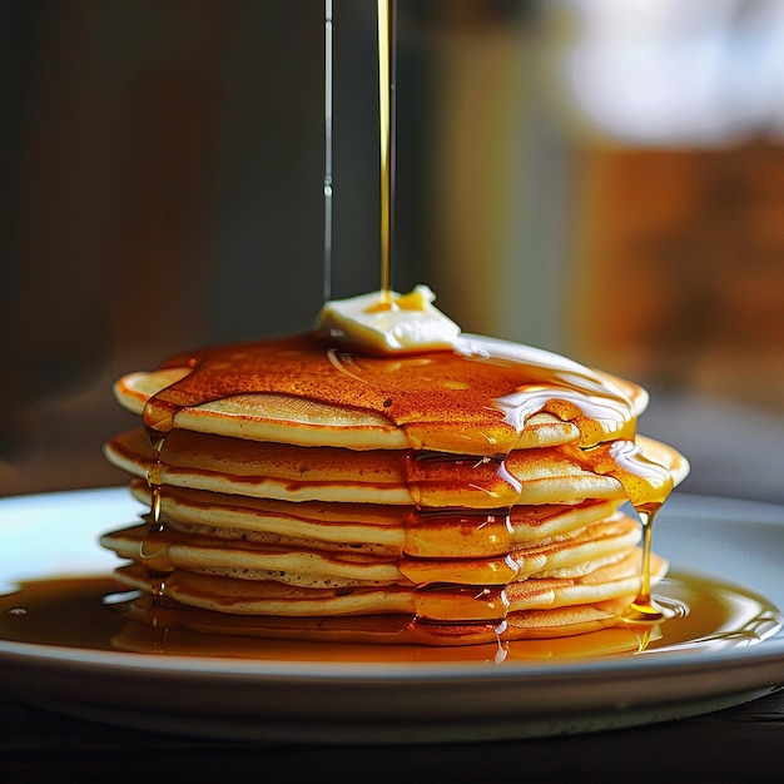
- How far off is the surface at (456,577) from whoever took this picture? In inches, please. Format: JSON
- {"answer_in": 17.1}
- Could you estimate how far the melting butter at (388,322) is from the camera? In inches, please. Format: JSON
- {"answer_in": 18.5}
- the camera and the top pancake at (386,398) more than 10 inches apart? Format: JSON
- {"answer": true}
